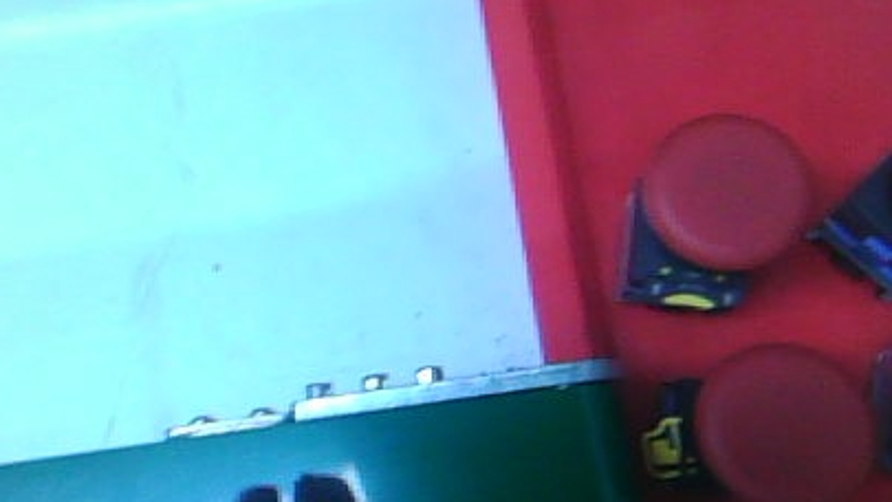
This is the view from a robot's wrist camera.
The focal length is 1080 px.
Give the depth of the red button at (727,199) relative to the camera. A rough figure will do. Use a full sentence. From the viewpoint of this photo, the red button at (727,199) is 0.26 meters away.
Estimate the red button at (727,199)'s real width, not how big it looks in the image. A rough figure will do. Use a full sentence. The real width of the red button at (727,199) is roughly 0.04 meters.
